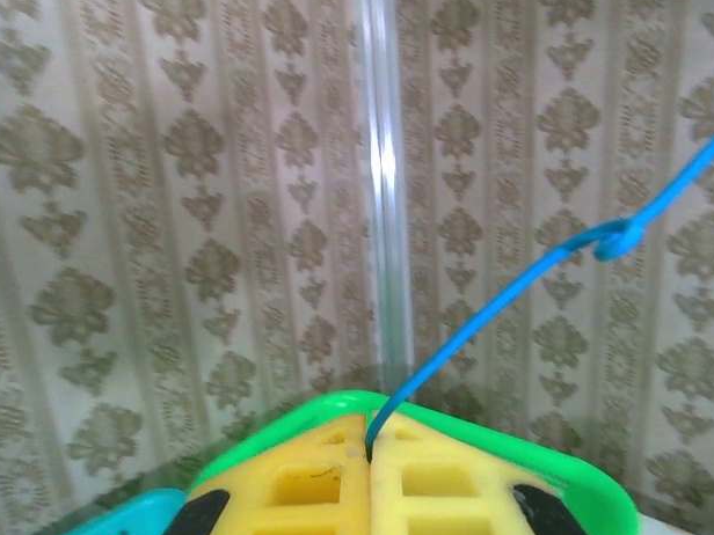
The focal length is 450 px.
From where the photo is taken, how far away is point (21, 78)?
1.185ft

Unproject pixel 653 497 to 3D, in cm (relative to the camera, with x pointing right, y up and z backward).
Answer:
(35.8, -27.8, -53.4)

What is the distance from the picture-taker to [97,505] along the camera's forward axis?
436mm

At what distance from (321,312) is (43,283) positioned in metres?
0.34

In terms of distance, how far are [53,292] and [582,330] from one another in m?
0.57

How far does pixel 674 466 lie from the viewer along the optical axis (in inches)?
20.09

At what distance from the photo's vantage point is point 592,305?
20.97 inches

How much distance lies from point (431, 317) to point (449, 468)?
25.15 inches

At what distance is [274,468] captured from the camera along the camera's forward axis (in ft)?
0.23

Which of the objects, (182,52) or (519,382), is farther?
(519,382)

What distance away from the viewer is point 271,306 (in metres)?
0.57

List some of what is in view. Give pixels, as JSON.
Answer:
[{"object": "thin blue cable", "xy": [493, 307]}, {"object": "knot", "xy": [619, 236]}]

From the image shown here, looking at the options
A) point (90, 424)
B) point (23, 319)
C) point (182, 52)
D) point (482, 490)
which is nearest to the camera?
point (482, 490)

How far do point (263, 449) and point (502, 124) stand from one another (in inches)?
19.06

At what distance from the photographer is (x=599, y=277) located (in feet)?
1.71

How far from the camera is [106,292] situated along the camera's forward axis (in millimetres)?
424

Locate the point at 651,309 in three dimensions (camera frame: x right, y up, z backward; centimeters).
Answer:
(32.6, -4.7, -49.1)

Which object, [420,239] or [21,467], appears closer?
[21,467]
